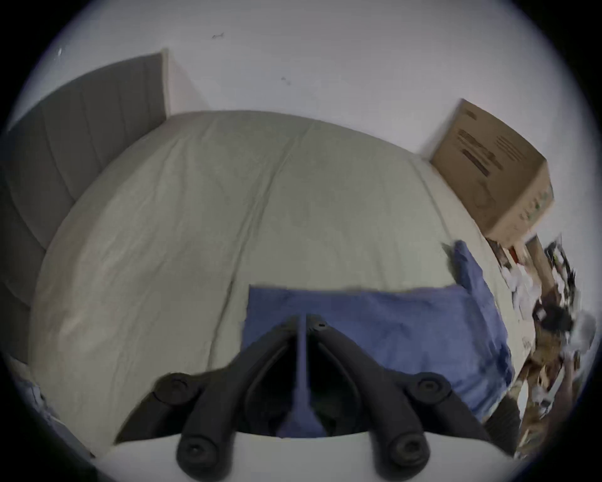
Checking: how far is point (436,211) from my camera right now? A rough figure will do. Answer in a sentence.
Looking through the camera, point (436,211) is about 46 cm away.
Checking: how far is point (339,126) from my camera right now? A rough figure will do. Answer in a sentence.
Looking through the camera, point (339,126) is about 72 cm away.
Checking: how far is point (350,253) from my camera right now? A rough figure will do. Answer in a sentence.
Looking through the camera, point (350,253) is about 28 cm away.
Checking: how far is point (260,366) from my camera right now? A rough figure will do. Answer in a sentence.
Looking through the camera, point (260,366) is about 6 cm away.
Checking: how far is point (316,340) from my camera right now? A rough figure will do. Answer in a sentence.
Looking through the camera, point (316,340) is about 8 cm away.
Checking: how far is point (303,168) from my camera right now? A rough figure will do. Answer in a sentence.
Looking through the camera, point (303,168) is about 41 cm away.
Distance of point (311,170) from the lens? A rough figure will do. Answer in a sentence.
From where the picture was taken, point (311,170) is about 41 cm away.
